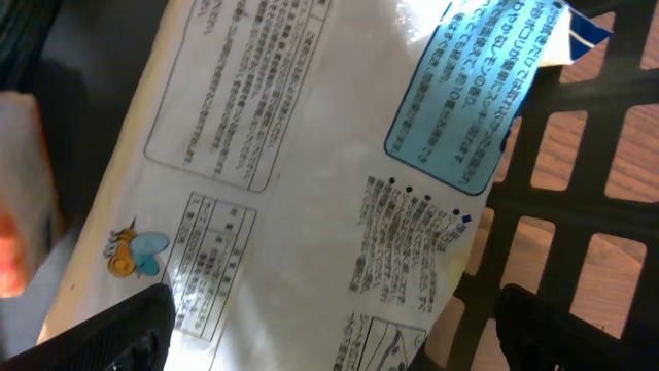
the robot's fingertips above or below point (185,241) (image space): Below.
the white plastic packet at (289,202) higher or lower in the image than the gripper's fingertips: Higher.
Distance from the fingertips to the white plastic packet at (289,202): 4 centimeters.
